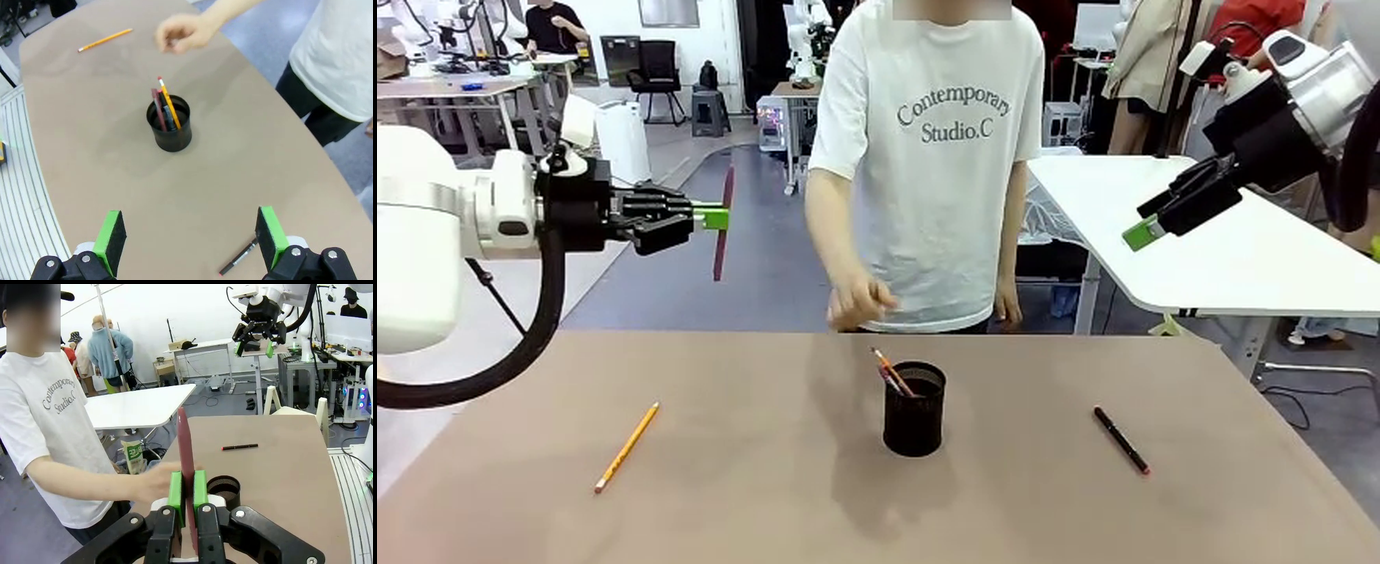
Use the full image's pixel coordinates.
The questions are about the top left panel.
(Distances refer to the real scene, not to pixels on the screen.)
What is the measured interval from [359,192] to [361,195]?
0.16 metres

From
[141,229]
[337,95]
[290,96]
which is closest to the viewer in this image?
[141,229]

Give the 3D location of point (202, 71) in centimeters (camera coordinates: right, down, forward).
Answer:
(4.1, -17.5, 62.3)

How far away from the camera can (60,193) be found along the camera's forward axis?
51.0 centimetres

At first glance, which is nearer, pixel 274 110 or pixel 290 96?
pixel 274 110

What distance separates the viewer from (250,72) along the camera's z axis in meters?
0.61

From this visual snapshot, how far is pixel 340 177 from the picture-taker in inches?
19.17

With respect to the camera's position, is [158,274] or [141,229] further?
[141,229]

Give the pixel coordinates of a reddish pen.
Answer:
(159, 111)

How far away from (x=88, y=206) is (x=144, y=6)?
65.8 cm

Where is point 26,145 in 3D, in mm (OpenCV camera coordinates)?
(-535, 17, 716)

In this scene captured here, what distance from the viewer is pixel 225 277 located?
424mm

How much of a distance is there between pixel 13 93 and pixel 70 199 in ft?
2.07

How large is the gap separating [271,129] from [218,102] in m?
0.14

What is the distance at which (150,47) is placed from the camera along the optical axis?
670 millimetres

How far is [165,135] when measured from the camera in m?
0.47

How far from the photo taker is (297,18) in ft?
6.70

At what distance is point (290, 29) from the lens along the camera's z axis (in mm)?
1978
